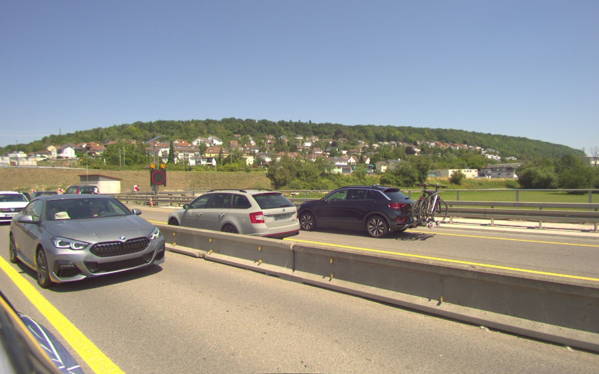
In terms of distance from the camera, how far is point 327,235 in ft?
31.7

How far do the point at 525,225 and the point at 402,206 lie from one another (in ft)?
17.1

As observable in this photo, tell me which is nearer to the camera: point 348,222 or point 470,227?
point 348,222

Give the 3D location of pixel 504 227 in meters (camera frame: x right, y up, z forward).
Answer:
(6.99, -1.34, 10.34)

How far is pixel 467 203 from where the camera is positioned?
348 inches

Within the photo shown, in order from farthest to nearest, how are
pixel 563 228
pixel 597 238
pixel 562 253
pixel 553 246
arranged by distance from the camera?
pixel 563 228 → pixel 597 238 → pixel 553 246 → pixel 562 253

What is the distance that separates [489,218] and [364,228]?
5927 millimetres

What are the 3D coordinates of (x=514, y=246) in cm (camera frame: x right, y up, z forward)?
(537, -143, 759)

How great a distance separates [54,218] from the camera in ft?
19.8

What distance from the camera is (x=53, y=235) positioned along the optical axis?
17.7 ft

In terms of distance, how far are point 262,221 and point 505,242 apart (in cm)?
629

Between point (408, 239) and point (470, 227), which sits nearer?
point (408, 239)

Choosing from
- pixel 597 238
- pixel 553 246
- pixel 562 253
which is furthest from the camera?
pixel 597 238

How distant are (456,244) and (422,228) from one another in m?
0.90

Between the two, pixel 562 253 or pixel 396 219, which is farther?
pixel 396 219

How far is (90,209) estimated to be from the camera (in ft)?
25.3

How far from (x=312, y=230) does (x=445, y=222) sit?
373 centimetres

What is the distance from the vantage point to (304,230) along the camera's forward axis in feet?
23.8

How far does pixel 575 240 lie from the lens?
8.29 metres

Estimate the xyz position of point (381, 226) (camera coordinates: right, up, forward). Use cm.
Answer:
(250, -113, 898)

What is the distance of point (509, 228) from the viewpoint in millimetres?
10050

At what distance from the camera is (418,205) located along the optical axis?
28.0 ft

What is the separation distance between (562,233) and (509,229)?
129 centimetres
